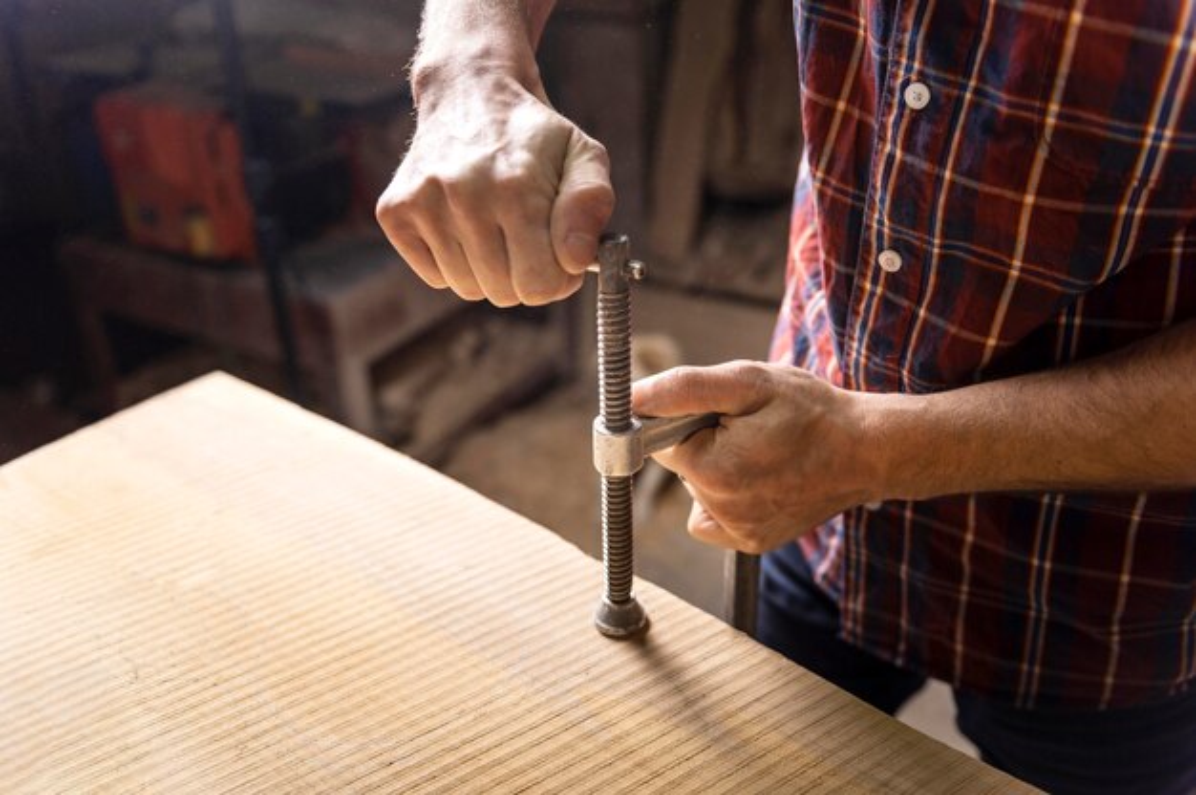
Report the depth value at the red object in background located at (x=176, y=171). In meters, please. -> roughly 2.944 meters
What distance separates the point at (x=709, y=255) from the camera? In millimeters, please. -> roughly 4095 millimeters
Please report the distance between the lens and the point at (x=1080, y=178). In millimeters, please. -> roughly 1417 millimeters
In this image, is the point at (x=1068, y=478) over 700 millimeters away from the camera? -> yes
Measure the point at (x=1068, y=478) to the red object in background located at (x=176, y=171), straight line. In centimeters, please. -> roughly 191.0 centimeters
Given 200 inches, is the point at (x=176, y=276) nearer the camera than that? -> yes
